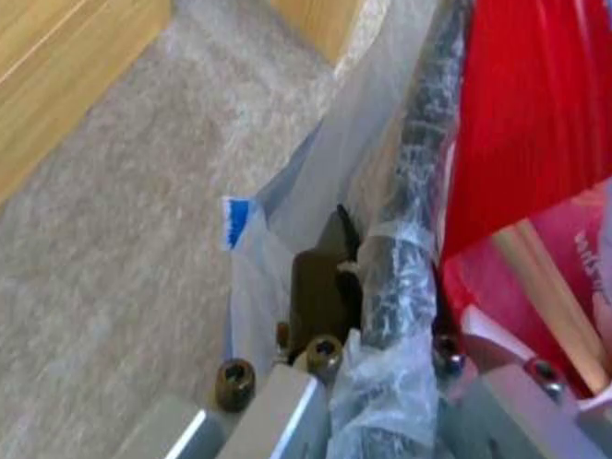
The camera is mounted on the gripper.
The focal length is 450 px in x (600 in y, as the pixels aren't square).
How far from the camera would you say the surface at (142, 267) is? Give it in m.
0.398 m.
I'm wondering how far the surface at (333, 277) is from the surface at (357, 340). Give it in m.
0.022 m.
What's the depth to the surface at (357, 340)? Give it in m.
0.103 m.
closer one? the surface at (333, 277) / the surface at (169, 455)
The surface at (169, 455).
how far away is the surface at (27, 279) from the camera in this shot
Give it in m.
0.373 m.
Give me the depth of the surface at (455, 275). Give it in m.
0.120 m.
Find out if the surface at (508, 277) is farther than 0.07 m from the camera
Yep.
